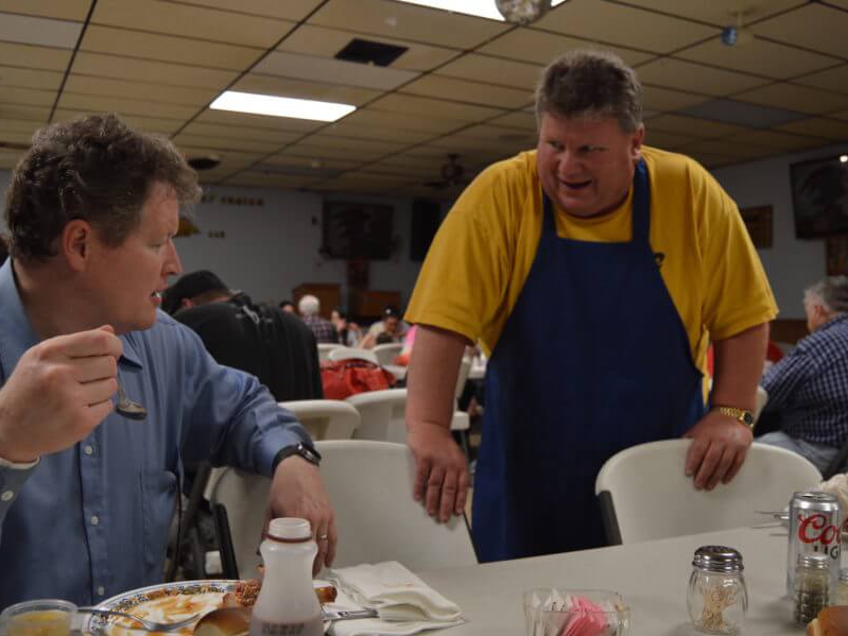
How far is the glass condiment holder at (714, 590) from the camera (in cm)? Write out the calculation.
Endpoints: (717, 545), (717, 635)
Actual span ≈ 11.9 cm
Span in pixels = 635 − 545 = 90 px
Focal length ≈ 840 px
Depth = focal length × actual span ÷ span in pixels = 840 × 11.9 ÷ 90 = 111.1 cm
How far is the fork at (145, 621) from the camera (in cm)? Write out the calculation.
Endpoints: (77, 611), (196, 621)
Actual span ≈ 14.8 cm
Span in pixels = √((196 − 77)² + (621 − 611)²) = 119 px
Depth = focal length × actual span ÷ span in pixels = 840 × 14.8 ÷ 119 = 104.5 cm
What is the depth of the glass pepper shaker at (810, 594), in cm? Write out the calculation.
Endpoints: (811, 553), (807, 624)
Actual span ≈ 9.9 cm
Span in pixels = √((811 − 807)² + (624 − 553)²) = 71 px
Depth = focal length × actual span ÷ span in pixels = 840 × 9.9 ÷ 71 = 117.1 cm
